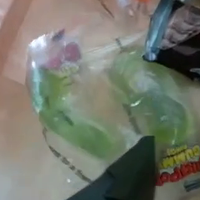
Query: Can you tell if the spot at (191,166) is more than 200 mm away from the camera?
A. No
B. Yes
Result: A. No
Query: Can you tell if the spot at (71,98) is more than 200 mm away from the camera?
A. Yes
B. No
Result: B. No
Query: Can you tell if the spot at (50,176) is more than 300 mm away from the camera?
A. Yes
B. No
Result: B. No
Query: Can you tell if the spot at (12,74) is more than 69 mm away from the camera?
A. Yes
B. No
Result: A. Yes
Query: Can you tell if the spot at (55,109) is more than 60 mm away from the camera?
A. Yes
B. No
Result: A. Yes
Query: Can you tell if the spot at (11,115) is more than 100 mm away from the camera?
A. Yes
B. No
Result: A. Yes
